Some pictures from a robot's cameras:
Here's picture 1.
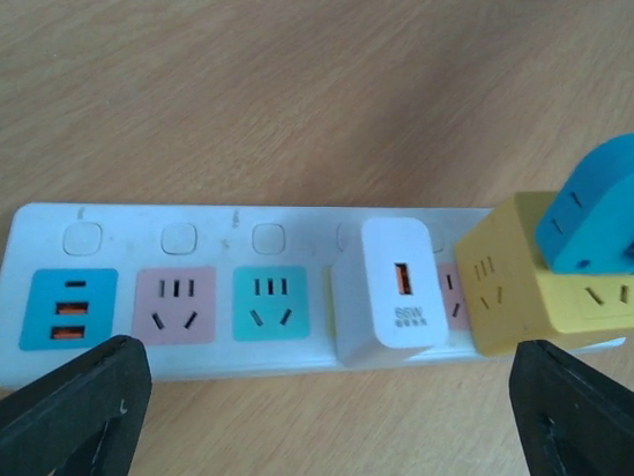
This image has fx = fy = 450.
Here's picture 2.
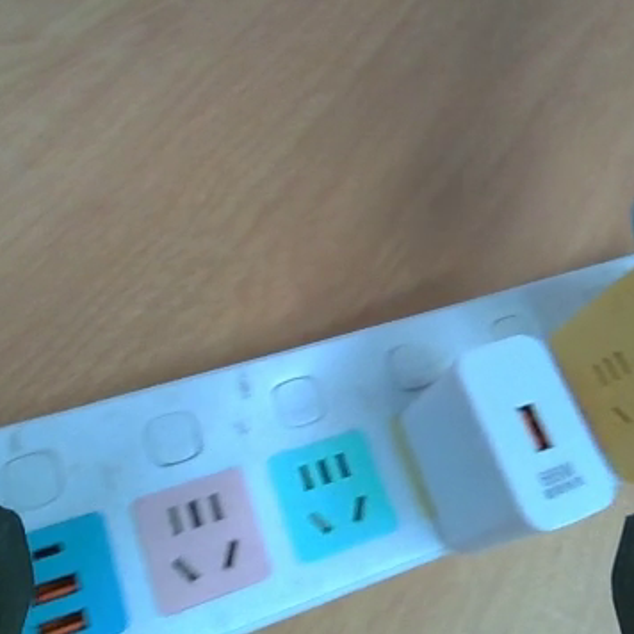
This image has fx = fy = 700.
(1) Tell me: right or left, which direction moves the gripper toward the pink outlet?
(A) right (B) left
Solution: B
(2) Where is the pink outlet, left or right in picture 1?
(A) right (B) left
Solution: B
